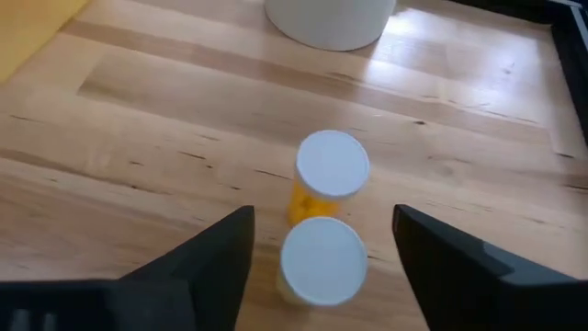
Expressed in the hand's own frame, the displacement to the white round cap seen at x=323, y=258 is 0 cm to the left, 0 cm down and 2 cm back.
